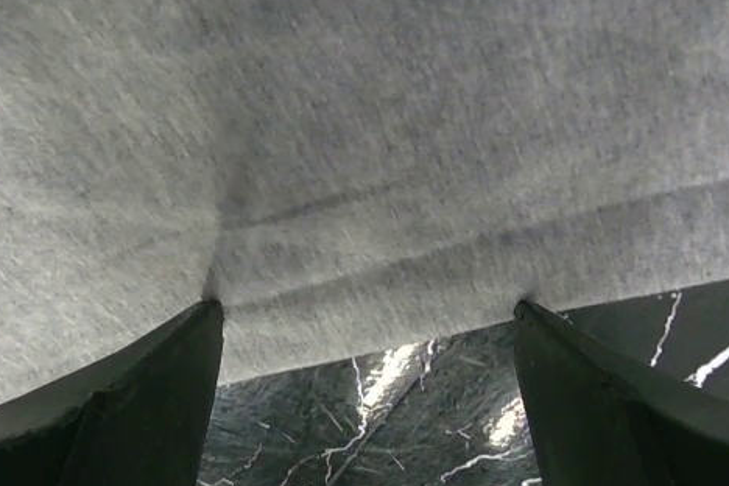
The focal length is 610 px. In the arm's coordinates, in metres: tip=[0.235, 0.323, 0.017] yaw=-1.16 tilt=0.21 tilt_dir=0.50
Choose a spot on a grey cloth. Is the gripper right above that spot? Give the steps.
Grey cloth: pixel (362, 98)
Where the gripper would land: (363, 307)
Gap right in the image ≈ 0.001 m
Gap up in the image ≈ 0.057 m
Image right, in the arm's axes = (cos(yaw), sin(yaw)) = (cos(-1.16), sin(-1.16)) = (0.399, -0.917)
Image up, in the arm's axes = (-sin(yaw), cos(yaw)) = (0.917, 0.399)
Move = gap right × image right + gap up × image up = 0.001 × (0.399, -0.917) + 0.057 × (0.917, 0.399) = (0.053, 0.022) m
Goal = tip + move = (0.235, 0.323) + (0.053, 0.022) = (0.288, 0.345) m
Distance to move = √(0.053² + 0.022²) = 0.057 m
Lined up (within 0.02 m)? 0.057 ≥ 0.02, so no
